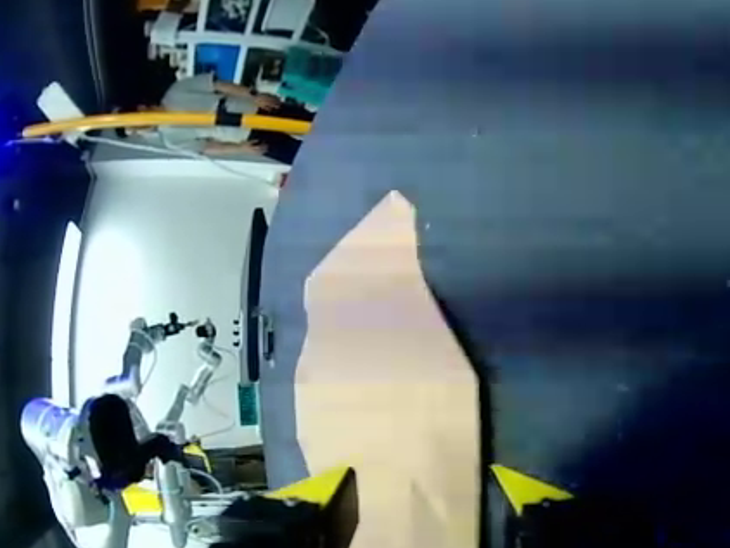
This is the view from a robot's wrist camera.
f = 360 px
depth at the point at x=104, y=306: 271.9 centimetres
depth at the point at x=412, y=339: 14.3 centimetres
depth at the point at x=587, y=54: 7.2 centimetres
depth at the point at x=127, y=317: 278.4 centimetres
